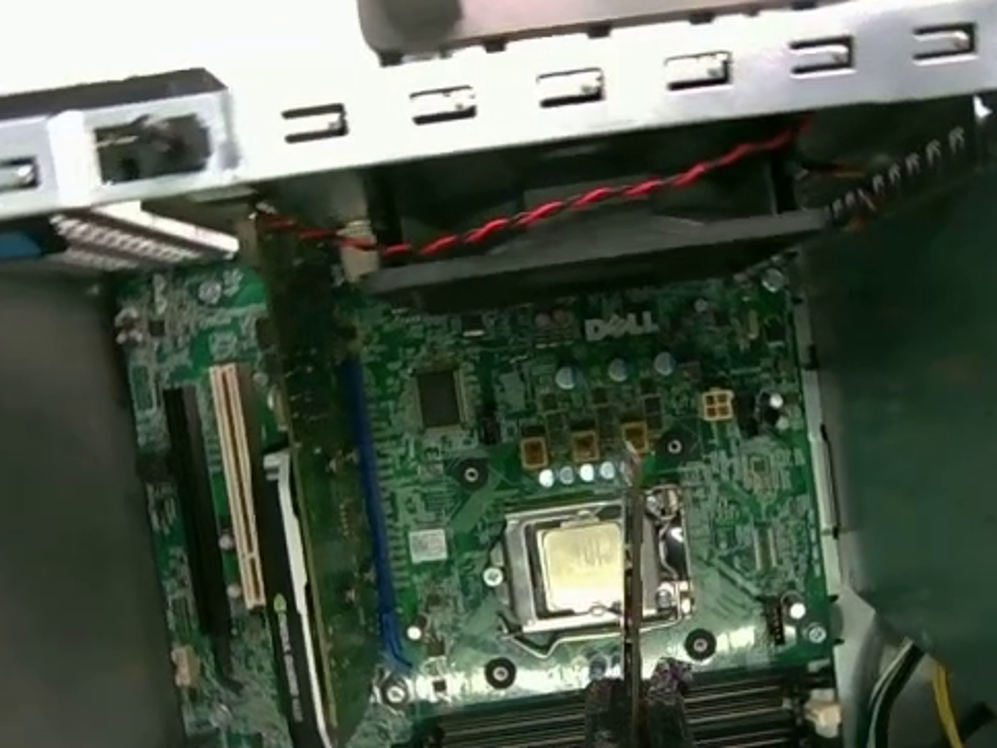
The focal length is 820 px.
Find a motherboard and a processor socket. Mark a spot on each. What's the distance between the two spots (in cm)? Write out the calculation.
Motherboard: pixel (394, 512), depth ~ 30.0 cm
Processor socket: pixel (565, 549), depth ~ 29.6 cm
Difference in the image plane ~ 6.4 cm
Depth difference = 30.0 - 29.6 = 0.4 cm
Distance = sqrt(difference in the image plane**2 + depth difference**2) = sqrt(6.4**2 + 0.4**2) = 6.4 cm
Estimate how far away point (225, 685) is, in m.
0.30
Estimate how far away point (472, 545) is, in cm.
30.1
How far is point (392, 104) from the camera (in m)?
0.14
